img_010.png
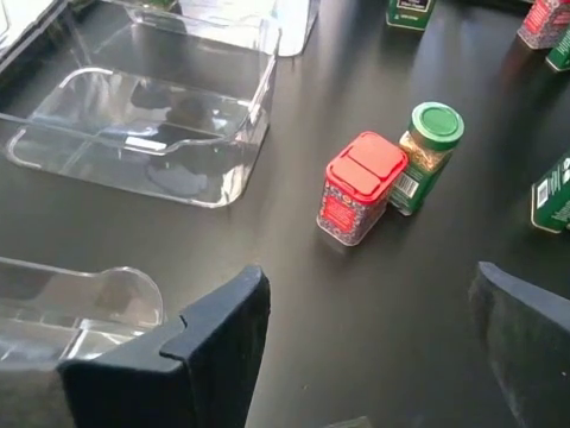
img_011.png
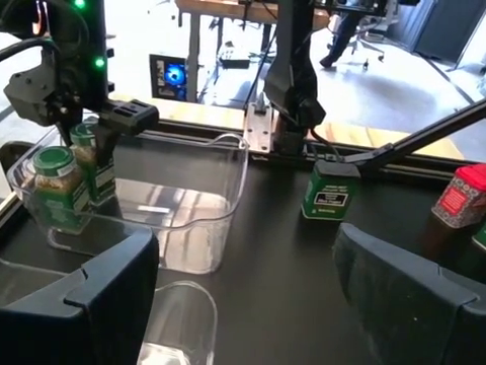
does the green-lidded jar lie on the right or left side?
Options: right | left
left
